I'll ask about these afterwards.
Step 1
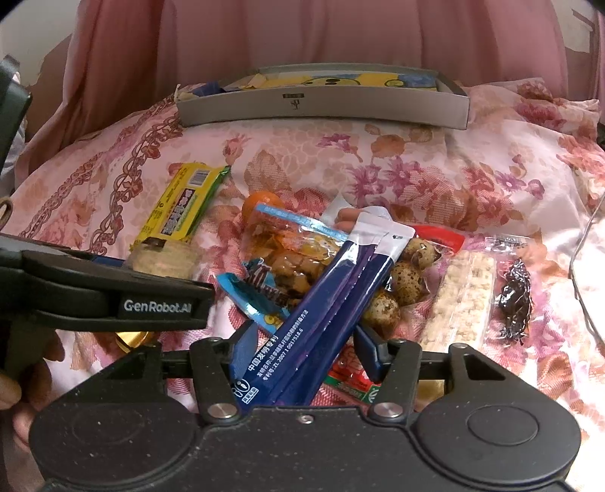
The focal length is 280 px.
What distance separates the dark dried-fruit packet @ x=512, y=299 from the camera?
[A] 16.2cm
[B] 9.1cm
A
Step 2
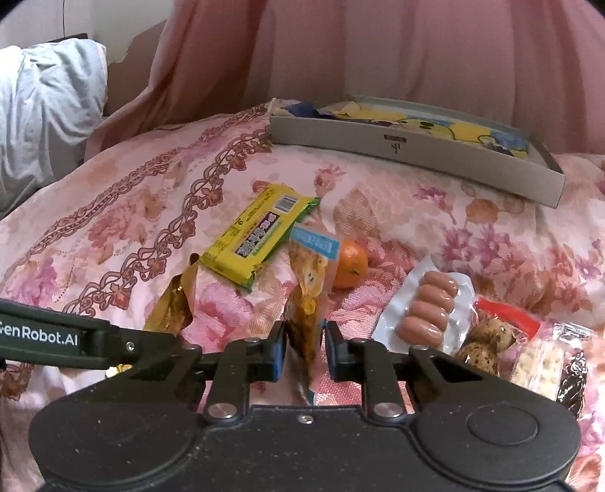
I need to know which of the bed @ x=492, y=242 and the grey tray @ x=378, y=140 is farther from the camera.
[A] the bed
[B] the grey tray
B
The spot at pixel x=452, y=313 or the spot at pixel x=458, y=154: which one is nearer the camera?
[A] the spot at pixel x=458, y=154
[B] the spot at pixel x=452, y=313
B
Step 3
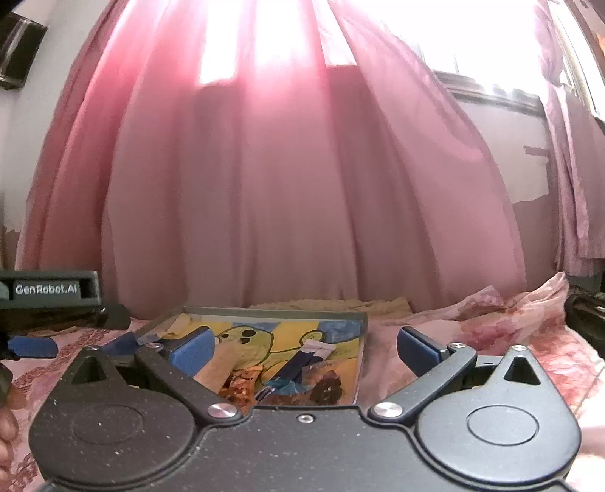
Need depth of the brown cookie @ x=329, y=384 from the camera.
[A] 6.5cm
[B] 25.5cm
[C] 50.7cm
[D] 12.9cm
B
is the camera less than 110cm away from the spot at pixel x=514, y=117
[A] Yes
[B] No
A
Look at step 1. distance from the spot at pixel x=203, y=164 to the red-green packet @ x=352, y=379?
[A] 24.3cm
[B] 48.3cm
A
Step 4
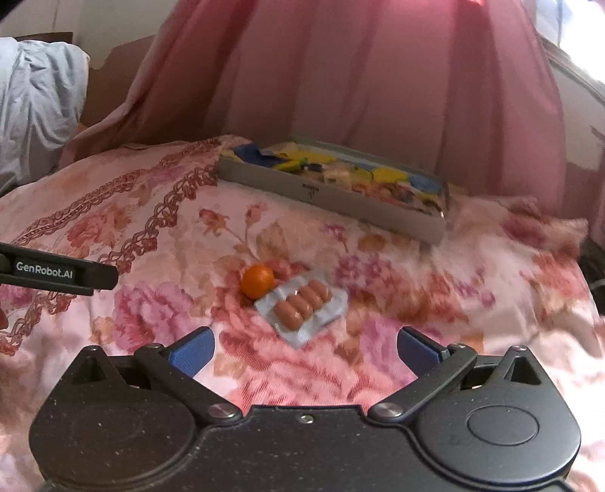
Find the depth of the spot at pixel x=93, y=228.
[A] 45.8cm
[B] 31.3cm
B
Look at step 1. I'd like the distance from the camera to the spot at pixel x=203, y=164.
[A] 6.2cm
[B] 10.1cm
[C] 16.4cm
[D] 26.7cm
D
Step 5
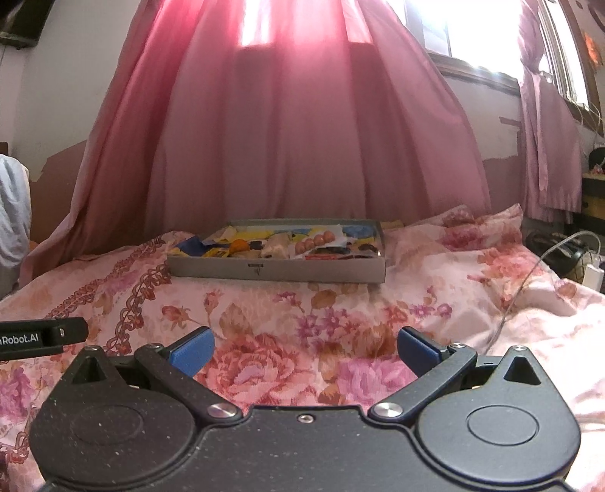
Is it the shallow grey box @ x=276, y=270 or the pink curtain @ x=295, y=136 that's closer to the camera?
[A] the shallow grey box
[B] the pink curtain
A
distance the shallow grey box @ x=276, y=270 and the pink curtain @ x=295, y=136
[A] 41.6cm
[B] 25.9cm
A
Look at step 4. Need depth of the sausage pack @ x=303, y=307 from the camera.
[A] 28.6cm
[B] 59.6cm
A
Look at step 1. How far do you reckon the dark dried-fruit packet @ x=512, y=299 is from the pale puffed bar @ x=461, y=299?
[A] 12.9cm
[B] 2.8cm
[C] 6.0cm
C
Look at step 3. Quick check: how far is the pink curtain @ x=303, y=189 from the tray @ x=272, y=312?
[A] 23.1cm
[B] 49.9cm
A
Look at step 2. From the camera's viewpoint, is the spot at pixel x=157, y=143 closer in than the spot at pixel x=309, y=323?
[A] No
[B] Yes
A
